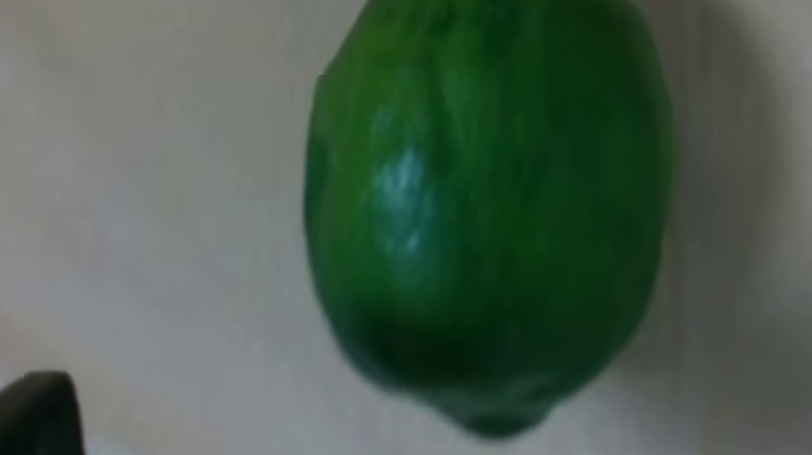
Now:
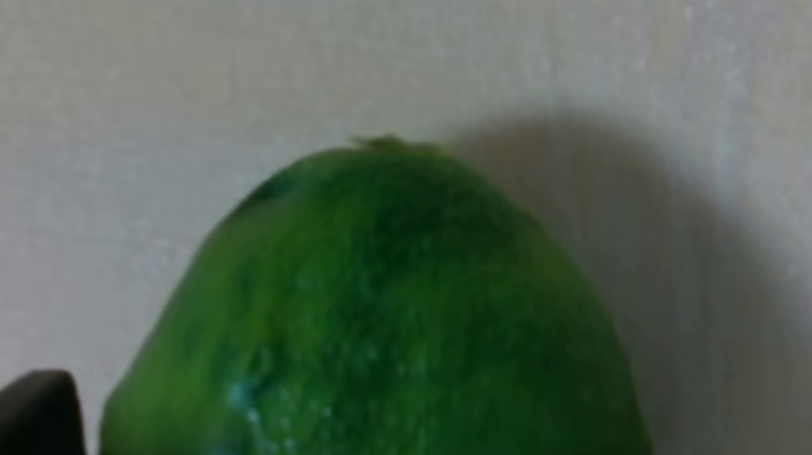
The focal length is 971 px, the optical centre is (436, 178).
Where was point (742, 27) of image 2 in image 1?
out of view
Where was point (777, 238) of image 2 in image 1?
[755, 15]
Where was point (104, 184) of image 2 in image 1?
out of view
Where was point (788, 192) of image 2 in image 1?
out of view
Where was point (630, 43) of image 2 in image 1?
out of view
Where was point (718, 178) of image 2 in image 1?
out of view
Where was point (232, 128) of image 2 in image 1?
out of view
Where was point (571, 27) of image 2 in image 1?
out of view
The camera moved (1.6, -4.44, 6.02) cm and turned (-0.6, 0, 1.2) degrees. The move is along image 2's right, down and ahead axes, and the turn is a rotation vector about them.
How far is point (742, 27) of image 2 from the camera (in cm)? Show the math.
In image 1: out of view, so can't triangulate
Depth ≈ 13.1 cm
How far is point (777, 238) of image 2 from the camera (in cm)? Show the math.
In image 1: (755, 15)
Lens distortion: small
Corrected for the turn = (755, 15) rotated by (0.6, 0, -1.2) degrees = (752, -2)
Disparity in y = -2 - 238 = -240 px
Pixels from centre = -2 - 178 = -180 px
Depth = (focal length × move down - pixels from centre × move ahead) / disparity = (971 × (-4.44) - (-180) × 6.02) / (-240) = (-4311.24 - (-1083.6)) / (-240) = -3227.64 / (-240) = 13.4 cm
